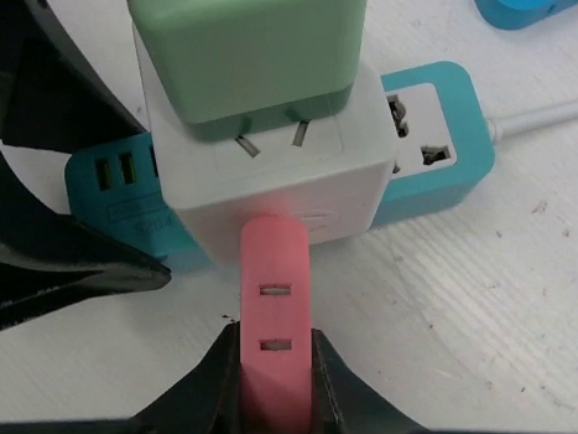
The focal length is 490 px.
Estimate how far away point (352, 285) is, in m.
0.214
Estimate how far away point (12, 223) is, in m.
0.101
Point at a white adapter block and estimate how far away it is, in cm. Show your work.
Position in the image: (319, 172)
Edges: (154, 153), (389, 112)
Apparent span = √((389 − 154)² + (153 − 112)²) = 239 px
Real span ≈ 5.7 cm
Distance from the camera = focal length × real span ÷ apparent span = 490 × 5.7 ÷ 239 = 11.7 cm
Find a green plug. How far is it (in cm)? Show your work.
Position in the image: (251, 52)
Edges: (150, 56), (358, 56)
Apparent span = 358 − 150 = 208 px
Real span ≈ 4.1 cm
Distance from the camera = focal length × real span ÷ apparent span = 490 × 4.1 ÷ 208 = 9.7 cm
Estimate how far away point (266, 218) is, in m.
0.128
